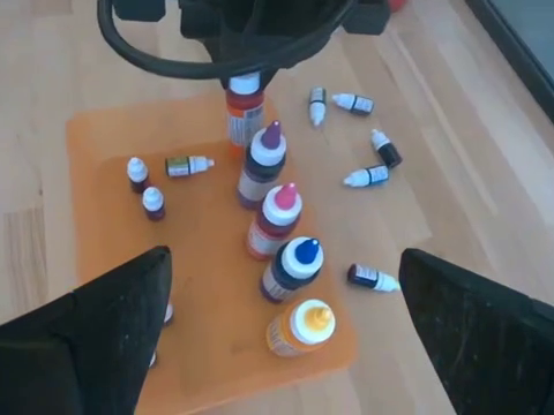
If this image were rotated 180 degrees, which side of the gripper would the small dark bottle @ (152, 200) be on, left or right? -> Right.
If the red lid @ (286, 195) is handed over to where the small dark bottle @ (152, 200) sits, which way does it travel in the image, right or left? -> Left.
